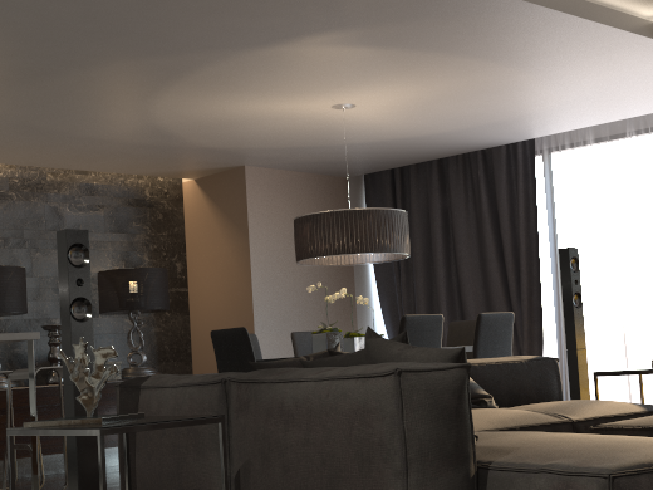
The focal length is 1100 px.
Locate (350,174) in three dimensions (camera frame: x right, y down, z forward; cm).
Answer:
(24, -68, 1065)

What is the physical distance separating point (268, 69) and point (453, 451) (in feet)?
13.6

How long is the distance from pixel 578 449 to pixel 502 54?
4.01 metres

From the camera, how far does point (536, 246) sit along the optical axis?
31.8ft

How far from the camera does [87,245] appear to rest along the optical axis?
14.0 ft

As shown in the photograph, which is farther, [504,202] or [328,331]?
[504,202]

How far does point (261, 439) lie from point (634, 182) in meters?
6.34

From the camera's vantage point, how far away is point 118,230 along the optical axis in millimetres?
10089

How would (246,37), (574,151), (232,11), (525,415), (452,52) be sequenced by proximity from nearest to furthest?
(525,415)
(232,11)
(246,37)
(452,52)
(574,151)

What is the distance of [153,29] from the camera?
19.3ft

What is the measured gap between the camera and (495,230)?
9.97 m

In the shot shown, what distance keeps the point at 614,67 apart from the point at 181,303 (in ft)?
16.2

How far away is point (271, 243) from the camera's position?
1001 centimetres

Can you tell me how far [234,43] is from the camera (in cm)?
620

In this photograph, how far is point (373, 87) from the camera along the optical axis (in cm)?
733

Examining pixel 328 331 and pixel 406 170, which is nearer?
pixel 328 331

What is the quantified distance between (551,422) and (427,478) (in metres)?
1.85

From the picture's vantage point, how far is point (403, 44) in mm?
6377

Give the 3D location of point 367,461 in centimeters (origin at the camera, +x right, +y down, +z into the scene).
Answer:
(12, 61, 308)

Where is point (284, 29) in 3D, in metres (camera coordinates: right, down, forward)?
(-0.22, -1.15, 5.99)

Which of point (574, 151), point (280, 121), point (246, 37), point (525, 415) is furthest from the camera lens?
point (574, 151)

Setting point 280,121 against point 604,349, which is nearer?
point 280,121

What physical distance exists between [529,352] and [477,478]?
6645 mm
